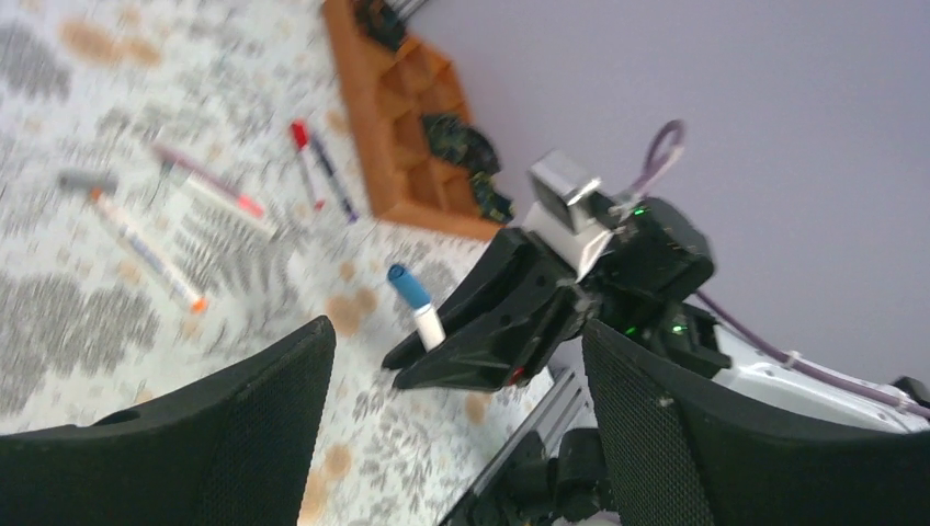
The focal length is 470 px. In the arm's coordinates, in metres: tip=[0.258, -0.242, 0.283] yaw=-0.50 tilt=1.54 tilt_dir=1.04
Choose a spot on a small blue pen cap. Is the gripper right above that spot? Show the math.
Small blue pen cap: at (401, 279)
Going straight down, the gripper lands at: (115, 468)
Error right in the picture ~ 0.032 m
Error up in the picture ~ 0.068 m
Picture right, in the arm's axes = (cos(yaw), sin(yaw)) = (cos(-0.50), sin(-0.50)) = (0.878, -0.479)
Picture up, in the arm's axes = (-sin(yaw), cos(yaw)) = (0.479, 0.878)
Move = error right * picture right + error up * picture up = 0.032 * (0.878, -0.479) + 0.068 * (0.479, 0.878) = (0.061, 0.044) m
Target = tip + move = (0.258, -0.242) + (0.061, 0.044) = (0.319, -0.198) m
Length of the move = sqrt(0.061**2 + 0.044**2) = 0.075 m
Lined up (within 0.02 m)? 0.075 >= 0.02, so no
